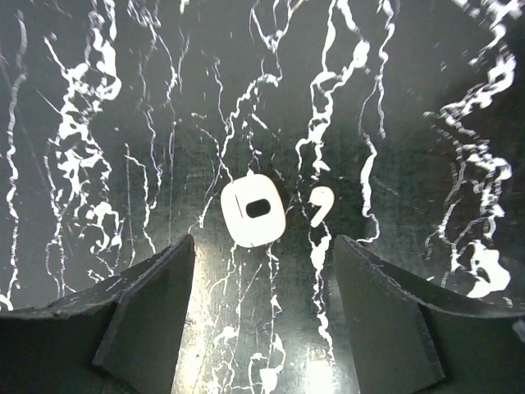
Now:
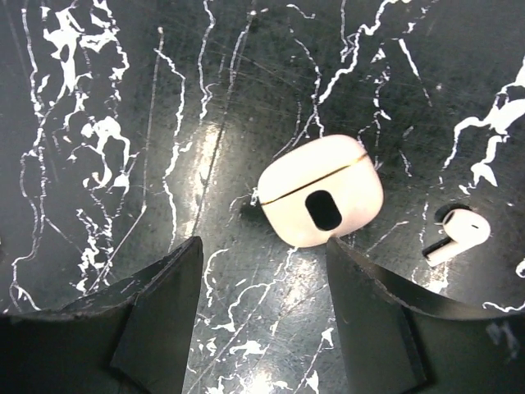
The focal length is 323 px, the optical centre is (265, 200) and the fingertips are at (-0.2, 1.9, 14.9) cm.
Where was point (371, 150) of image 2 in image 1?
[258, 172]
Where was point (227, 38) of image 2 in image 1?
[164, 138]
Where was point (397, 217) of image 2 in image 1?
[286, 206]
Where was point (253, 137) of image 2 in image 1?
[191, 186]
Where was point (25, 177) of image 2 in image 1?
[49, 260]
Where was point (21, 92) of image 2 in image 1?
[45, 204]
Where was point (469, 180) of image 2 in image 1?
[314, 171]
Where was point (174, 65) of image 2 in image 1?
[137, 160]
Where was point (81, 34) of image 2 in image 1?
[81, 160]
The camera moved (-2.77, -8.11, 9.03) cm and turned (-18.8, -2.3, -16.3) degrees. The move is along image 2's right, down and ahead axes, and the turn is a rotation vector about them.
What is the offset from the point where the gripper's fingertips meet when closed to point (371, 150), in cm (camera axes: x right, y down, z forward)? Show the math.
In image 1: (258, 172)
Lens distortion: small
With the camera's turn undone = (258, 172) rotated by (18.8, 2.3, 16.3) degrees = (296, 60)
Parallax in y = 60 − 150 = -90 px
Pixels from centre = 60 − 200 = -140 px
Depth = (focal length × move down − pixels from centre × move ahead) ÷ parallax = (323 × (-8.11) − (-140) × 9.03) ÷ (-90) = (-2619.53 − (-1264.2)) ÷ (-90) = -1355.33 ÷ (-90) = 15.1 cm
Right of the camera = (x − centre x) × depth ÷ focal length = (371 − 265) × 15.1 ÷ 323 = 5.0 cm
Down from the camera = (y − centre y) × depth ÷ focal length = (150 − 200) × 15.1 ÷ 323 = -2.3 cm
Offset = (right, down, depth) − fingertips = (5.0, -2.3, 15.1) − (-0.2, 1.9, 14.9) = (5.2, -4.2, 0.2) cm
Between the fingers? no
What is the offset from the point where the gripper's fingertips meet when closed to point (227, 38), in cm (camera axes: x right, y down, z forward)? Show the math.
In image 1: (164, 138)
Lens distortion: small
With the camera's turn undone = (164, 138) rotated by (18.8, 2.3, 16.3) degrees = (205, -10)
Parallax in y = -10 − 38 = -48 px
Pixels from centre = -10 − 200 = -210 px
Depth = (focal length × move down − pixels from centre × move ahead) ÷ parallax = (323 × (-8.11) − (-210) × 9.03) ÷ (-48) = (-2619.53 − (-1896.3)) ÷ (-48) = -723.23 ÷ (-48) = 15.1 cm
Right of the camera = (x − centre x) × depth ÷ focal length = (227 − 265) × 15.1 ÷ 323 = -1.8 cm
Down from the camera = (y − centre y) × depth ÷ focal length = (38 − 200) × 15.1 ÷ 323 = -7.6 cm
Offset = (right, down, depth) − fingertips = (-1.8, -7.6, 15.1) − (-0.2, 1.9, 14.9) = (-1.6, -9.5, 0.2) cm
Between the fingers? no
